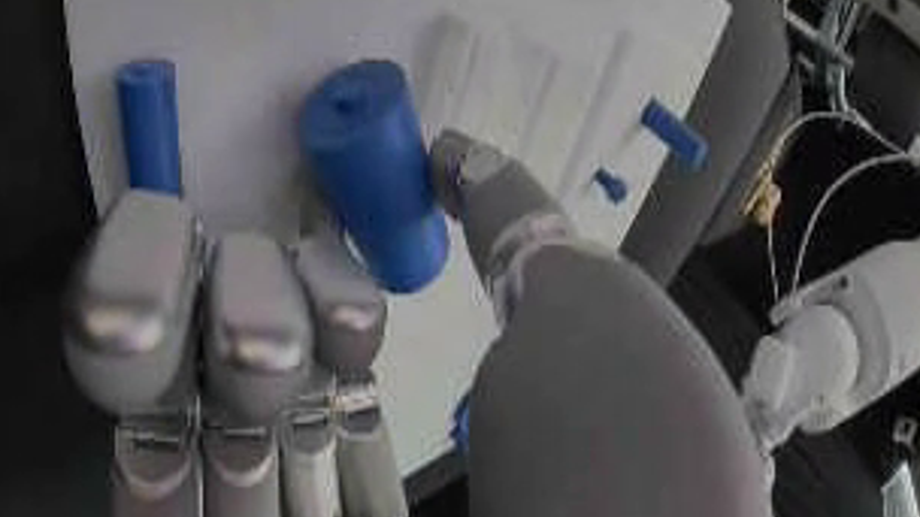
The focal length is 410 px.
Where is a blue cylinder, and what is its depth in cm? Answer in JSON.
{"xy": [361, 140], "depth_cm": 10.5}
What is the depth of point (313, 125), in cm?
10.9
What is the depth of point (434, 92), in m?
0.138
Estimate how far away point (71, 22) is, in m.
0.065
